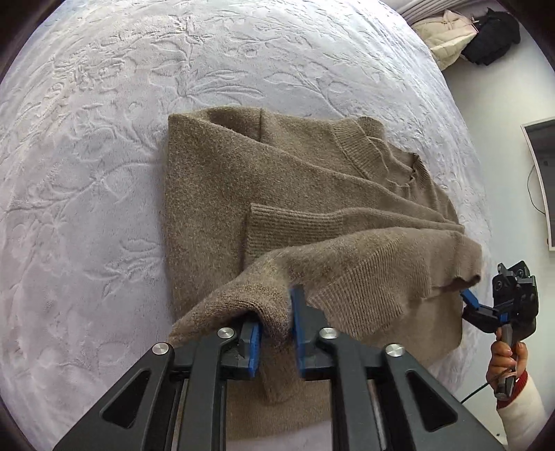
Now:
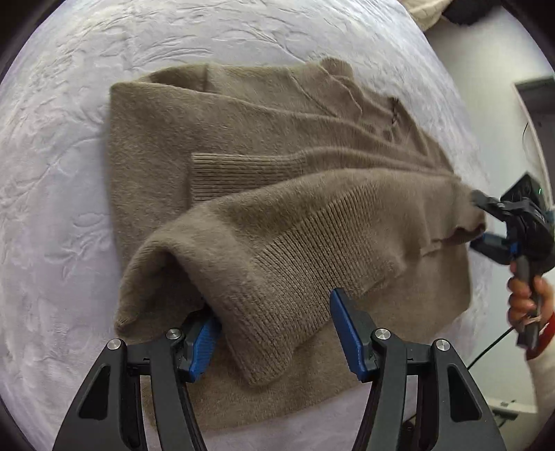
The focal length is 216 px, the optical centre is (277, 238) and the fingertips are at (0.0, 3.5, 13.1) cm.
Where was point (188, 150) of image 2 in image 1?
[246, 199]
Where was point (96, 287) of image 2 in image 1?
[140, 310]
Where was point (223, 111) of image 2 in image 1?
[277, 165]
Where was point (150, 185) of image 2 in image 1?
[208, 225]
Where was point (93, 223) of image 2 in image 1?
[143, 250]
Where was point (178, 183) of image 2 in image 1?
[234, 227]
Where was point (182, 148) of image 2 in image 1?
[241, 196]
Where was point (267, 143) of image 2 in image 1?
[311, 199]
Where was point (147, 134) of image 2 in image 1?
[208, 176]
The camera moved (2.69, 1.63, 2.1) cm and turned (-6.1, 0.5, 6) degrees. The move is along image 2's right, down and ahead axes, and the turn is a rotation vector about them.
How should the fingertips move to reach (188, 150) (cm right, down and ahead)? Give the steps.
Match in image 1: (246, 199)
Lens distortion: too large to triangulate
Depth ~ 14.2 cm
Right of the camera ~ -6.7 cm
Down from the camera ~ -6.6 cm
Offset = (right, down, depth) - fingertips = (-6.7, -6.6, 14.2) - (0.0, 3.5, 13.1) = (-6.7, -10.1, 1.1) cm
If I closed now, would that point be between the fingertips? no
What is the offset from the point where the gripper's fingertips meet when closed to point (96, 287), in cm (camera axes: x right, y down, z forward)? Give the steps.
Match in image 1: (140, 310)
Lens distortion: too large to triangulate
Depth ~ 12.3 cm
Right of the camera ~ -14.5 cm
Down from the camera ~ 4.0 cm
Offset = (right, down, depth) - fingertips = (-14.5, 4.0, 12.3) - (0.0, 3.5, 13.1) = (-14.5, 0.5, -0.8) cm
If I closed now, would that point be between the fingertips? no
